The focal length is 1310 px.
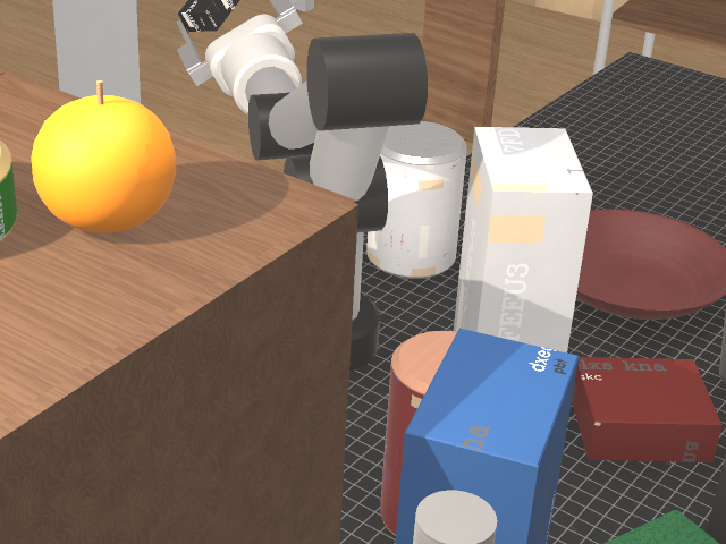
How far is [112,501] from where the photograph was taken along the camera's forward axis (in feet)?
1.704

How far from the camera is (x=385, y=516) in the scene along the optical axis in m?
0.806

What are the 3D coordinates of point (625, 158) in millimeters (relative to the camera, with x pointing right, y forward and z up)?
(254, 1274, 110)

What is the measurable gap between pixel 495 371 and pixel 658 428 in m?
0.247

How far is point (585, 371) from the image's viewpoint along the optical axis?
0.909 meters

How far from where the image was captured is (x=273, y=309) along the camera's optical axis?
57.4 cm

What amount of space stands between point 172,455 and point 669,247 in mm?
654

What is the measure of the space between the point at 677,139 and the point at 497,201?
0.538 metres

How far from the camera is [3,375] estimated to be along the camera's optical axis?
0.481 metres

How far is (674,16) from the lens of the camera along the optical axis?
7.931 ft

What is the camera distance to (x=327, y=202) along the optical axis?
60.7cm

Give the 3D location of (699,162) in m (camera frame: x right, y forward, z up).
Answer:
(0.325, 1.273, 0.106)

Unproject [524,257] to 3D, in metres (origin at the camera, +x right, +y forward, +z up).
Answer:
(0.106, 0.858, 0.009)

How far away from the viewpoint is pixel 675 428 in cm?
86.7

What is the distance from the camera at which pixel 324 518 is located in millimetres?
690
